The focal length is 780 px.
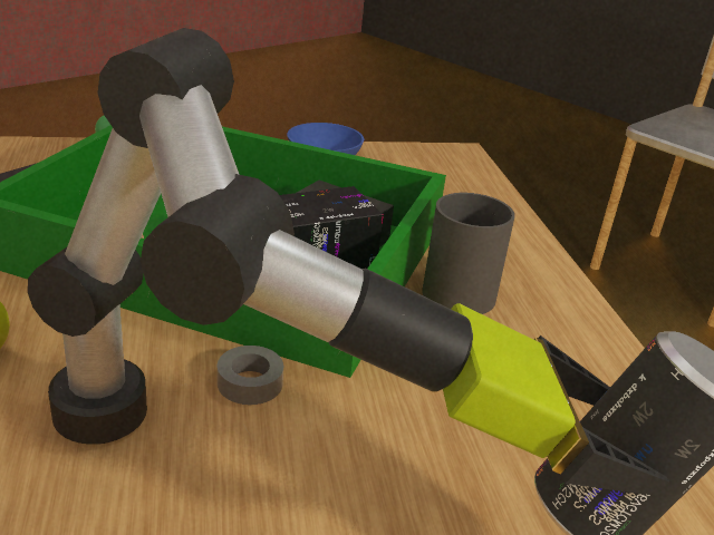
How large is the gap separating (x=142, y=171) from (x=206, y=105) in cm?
6.8

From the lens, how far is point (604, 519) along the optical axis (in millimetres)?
438

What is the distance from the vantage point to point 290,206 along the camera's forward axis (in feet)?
2.481

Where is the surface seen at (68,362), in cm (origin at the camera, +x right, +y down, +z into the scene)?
(-21.1, 7.0, 55.7)

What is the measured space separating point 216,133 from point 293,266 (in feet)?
0.294

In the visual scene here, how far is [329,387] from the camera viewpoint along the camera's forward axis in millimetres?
660

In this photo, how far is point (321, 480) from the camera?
1.862ft

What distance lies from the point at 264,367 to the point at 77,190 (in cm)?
36.5

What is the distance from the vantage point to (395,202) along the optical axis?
90.6 cm

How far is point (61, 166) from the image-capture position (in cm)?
83.5

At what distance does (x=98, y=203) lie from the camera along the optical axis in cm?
47.6

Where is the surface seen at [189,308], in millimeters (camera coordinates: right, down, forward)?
(-81, 20, 370)

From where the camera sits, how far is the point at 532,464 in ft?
1.986

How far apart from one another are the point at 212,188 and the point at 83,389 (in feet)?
0.851

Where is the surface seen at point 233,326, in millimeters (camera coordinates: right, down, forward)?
(-111, 52, 691)

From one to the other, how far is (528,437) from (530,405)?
0.020 metres

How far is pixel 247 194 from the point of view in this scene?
1.245 feet

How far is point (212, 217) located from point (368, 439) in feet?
1.019
